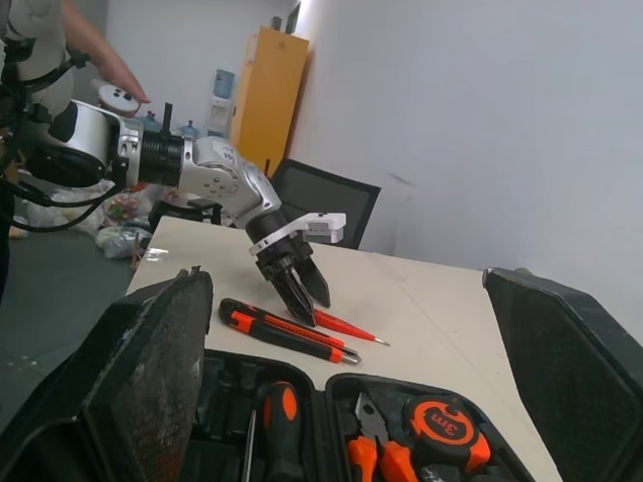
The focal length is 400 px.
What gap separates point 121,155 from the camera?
1.207 feet

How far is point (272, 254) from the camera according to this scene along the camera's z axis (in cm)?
43.0

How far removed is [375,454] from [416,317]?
0.30m

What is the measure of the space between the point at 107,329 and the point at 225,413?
0.762 feet

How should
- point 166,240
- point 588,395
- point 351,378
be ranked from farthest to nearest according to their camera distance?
1. point 166,240
2. point 351,378
3. point 588,395

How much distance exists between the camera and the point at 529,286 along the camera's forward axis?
0.264ft

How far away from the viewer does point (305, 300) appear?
436 mm

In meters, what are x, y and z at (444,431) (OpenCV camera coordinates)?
(0.089, 0.138, 0.285)

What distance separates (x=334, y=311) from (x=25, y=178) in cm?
33.6

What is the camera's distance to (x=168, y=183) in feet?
1.31

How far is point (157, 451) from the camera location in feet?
0.21

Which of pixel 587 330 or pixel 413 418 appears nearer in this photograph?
pixel 587 330

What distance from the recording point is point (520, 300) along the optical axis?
83 mm

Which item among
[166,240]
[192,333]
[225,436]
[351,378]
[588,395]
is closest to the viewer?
[588,395]

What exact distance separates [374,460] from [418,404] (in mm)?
74

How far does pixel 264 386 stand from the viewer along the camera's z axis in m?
0.30

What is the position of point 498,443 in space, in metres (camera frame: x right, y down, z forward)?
(0.130, 0.149, 0.289)

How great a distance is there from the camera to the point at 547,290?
7.4cm

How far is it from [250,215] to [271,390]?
0.21 m

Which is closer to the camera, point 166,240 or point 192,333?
point 192,333

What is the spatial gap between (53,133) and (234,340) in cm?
23.4

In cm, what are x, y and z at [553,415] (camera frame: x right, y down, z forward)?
(4.2, 3.2, 7.2)
